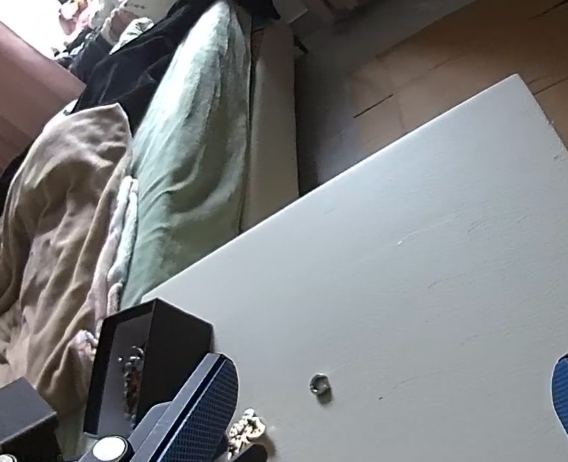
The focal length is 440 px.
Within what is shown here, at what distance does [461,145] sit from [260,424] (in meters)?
0.228

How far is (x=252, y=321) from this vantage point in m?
0.330

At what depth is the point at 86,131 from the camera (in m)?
0.755

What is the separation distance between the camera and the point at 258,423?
27.3cm

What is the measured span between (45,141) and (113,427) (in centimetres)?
61.1

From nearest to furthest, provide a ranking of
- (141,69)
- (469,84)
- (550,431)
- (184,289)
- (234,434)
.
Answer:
(550,431) → (234,434) → (184,289) → (469,84) → (141,69)

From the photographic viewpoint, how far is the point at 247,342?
32.3 centimetres

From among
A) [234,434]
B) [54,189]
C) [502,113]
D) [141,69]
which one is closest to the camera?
[502,113]

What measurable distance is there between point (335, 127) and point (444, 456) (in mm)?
1094

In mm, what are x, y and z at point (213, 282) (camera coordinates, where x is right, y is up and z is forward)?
(-65, -46, 394)

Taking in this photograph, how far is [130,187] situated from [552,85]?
2.734 ft

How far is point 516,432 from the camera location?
6.30 inches

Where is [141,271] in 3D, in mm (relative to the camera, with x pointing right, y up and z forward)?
(-191, -51, 553)

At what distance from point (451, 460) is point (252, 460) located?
0.119 meters

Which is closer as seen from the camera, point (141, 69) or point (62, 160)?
point (62, 160)

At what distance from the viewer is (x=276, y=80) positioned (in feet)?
3.825

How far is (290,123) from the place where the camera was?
43.53 inches

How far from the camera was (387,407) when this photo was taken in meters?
0.216

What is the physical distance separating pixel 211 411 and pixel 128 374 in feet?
0.943

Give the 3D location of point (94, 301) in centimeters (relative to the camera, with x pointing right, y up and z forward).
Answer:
(-25.8, -9.0, 53.7)

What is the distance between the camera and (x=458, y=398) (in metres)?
0.190

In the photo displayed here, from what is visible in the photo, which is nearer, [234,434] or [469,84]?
[234,434]

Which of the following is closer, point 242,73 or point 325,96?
point 242,73
